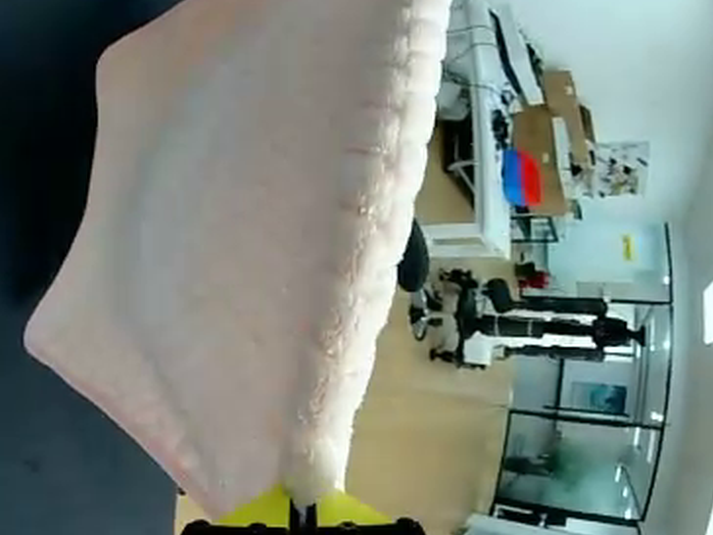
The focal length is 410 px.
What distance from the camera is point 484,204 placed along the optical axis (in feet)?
5.288

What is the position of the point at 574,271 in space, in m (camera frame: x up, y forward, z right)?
(0.052, 4.211, 2.467)

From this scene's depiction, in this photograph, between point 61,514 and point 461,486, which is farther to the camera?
point 461,486

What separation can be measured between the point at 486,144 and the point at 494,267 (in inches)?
78.16

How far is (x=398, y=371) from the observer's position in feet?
7.534

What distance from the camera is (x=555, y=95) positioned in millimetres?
2360

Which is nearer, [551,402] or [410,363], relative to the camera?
[410,363]

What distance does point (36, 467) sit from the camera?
0.968 ft

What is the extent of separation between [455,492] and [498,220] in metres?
2.431

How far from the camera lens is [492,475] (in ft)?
12.580

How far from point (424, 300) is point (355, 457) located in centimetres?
104.0

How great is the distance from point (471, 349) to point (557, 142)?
1.491 m

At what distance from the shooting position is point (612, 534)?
2.854 m

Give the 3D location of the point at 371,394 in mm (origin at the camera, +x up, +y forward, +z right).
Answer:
(-654, 2068, 83)

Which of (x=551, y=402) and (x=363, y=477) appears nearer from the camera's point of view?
(x=363, y=477)

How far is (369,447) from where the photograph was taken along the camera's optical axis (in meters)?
2.039

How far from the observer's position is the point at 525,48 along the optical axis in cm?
182.0

